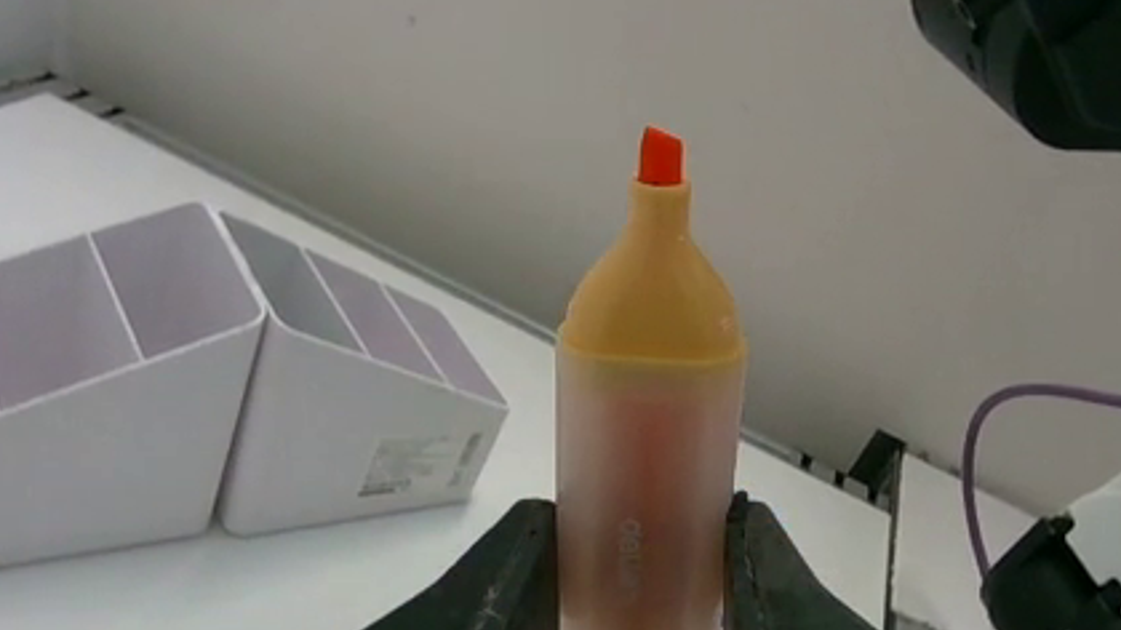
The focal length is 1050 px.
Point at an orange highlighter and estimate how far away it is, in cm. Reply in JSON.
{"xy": [649, 343], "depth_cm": 12.6}
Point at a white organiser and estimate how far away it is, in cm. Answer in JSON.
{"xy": [38, 407], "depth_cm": 40.1}
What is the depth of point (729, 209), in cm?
78.5
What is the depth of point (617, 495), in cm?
13.6
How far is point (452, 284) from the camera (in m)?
0.812
